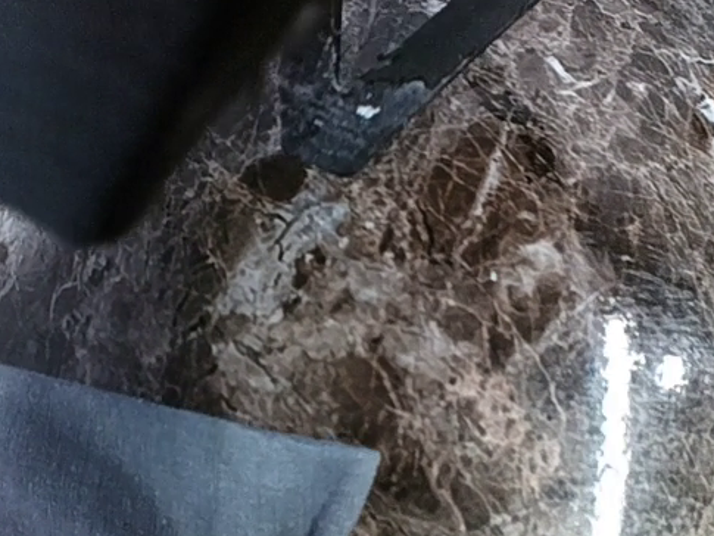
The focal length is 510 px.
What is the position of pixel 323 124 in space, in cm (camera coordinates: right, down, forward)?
(-0.6, -2.6, 8.9)

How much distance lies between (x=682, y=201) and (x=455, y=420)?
86 millimetres

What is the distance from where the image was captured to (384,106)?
8.7cm

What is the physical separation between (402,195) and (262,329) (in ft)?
0.152

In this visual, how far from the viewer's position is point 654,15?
0.142 m

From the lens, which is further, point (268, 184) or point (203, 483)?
point (268, 184)

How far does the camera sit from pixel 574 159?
0.123 metres

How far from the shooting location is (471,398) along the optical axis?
4.11 inches

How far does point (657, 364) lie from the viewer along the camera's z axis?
10.3 cm

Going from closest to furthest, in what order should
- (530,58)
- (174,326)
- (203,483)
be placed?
(203,483) < (174,326) < (530,58)

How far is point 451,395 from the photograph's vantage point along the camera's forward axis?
105 mm

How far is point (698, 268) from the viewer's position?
4.36 inches

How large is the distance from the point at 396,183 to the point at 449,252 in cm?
2.2

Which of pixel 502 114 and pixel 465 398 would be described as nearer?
pixel 465 398

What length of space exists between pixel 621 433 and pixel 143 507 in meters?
0.106

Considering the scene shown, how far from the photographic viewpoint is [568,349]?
0.350ft

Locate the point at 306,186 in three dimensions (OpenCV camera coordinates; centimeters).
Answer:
(-1.2, -2.0, 12.5)

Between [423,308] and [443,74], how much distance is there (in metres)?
0.052

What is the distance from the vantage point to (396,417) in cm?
10.4

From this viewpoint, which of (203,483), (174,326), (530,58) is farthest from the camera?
(530,58)

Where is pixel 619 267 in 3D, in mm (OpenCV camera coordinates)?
(64, -1, 112)

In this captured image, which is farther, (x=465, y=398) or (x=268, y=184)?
(x=268, y=184)

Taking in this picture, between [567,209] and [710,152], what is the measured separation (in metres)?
0.056
